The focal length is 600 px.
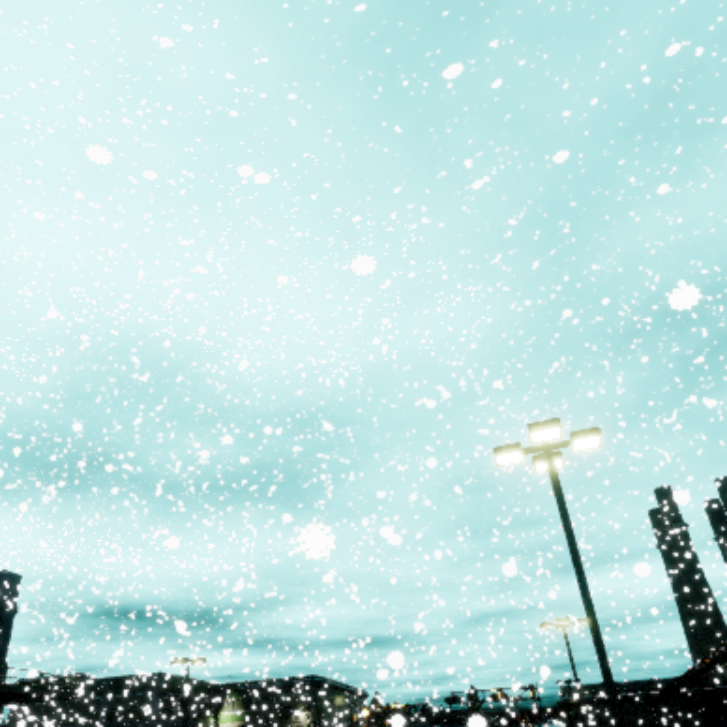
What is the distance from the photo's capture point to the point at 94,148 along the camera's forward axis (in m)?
3.87

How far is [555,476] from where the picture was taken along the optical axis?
14540mm

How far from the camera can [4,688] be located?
29016 mm

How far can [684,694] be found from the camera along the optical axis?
221 ft

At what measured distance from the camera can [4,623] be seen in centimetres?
3346

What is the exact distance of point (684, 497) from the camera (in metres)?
5.61

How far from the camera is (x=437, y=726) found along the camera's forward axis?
18995 mm

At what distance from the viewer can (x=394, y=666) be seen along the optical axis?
506 centimetres
